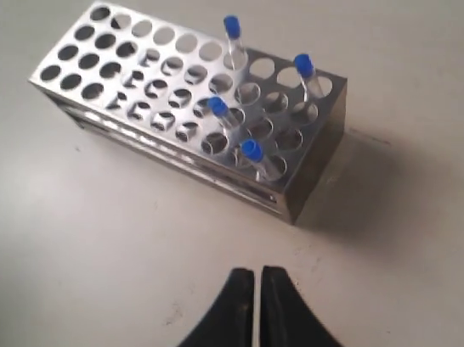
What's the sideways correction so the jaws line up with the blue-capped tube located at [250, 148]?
Left by 0.4 centimetres.
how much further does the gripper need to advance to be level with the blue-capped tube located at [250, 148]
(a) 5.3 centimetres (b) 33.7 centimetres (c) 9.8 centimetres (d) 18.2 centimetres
(d)
